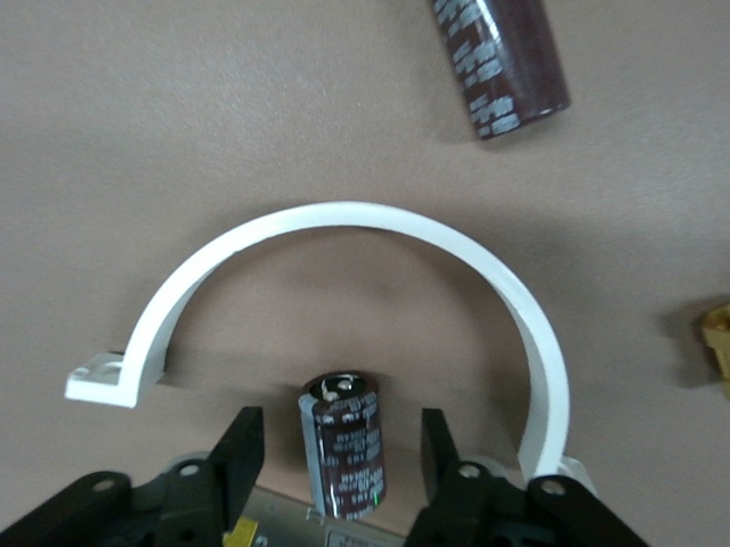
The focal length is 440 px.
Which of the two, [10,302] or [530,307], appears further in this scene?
[10,302]

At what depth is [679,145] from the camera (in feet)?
0.518

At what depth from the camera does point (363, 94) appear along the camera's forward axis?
15.5cm

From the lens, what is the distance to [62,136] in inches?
6.23

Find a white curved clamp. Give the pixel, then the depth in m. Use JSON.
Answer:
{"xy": [342, 223], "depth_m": 0.143}

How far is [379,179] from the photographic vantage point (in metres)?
0.161

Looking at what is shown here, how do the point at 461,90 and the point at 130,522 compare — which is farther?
the point at 461,90

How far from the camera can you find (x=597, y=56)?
5.99 inches

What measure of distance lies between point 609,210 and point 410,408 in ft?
0.356

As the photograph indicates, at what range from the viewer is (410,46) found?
5.98 inches

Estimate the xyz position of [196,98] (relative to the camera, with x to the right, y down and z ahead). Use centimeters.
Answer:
(-6.1, -6.4, 15.5)

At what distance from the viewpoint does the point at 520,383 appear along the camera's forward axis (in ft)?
0.585

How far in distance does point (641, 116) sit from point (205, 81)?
15.5 cm

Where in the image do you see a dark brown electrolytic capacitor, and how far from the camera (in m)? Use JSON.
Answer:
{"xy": [346, 443], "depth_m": 0.153}

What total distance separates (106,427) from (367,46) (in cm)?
18.3

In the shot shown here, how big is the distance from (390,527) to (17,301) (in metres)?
0.179

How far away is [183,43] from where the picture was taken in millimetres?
152

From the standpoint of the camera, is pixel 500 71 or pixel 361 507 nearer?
pixel 500 71

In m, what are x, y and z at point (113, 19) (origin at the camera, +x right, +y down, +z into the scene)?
(-0.087, -0.089, 0.150)
